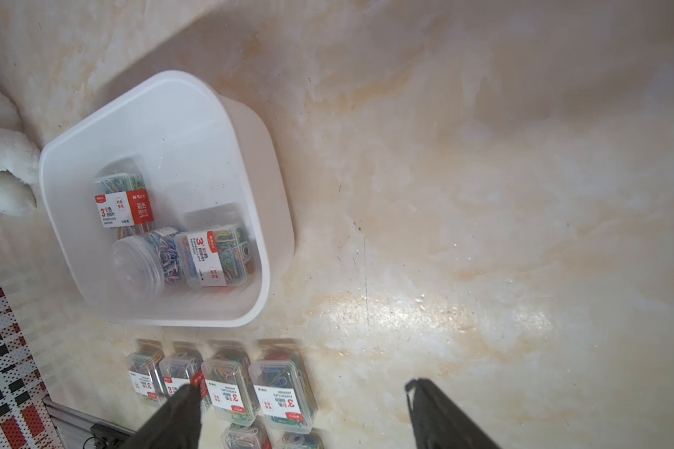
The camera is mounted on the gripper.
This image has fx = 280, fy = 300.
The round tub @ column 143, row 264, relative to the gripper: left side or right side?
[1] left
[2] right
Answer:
1
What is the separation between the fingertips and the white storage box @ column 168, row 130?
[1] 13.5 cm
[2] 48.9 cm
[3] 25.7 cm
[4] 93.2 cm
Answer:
3
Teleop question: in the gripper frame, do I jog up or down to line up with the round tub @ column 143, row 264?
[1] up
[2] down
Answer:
2
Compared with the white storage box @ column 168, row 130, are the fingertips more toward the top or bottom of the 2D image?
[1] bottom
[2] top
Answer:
1
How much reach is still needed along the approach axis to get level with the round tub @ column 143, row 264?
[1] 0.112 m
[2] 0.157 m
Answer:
2
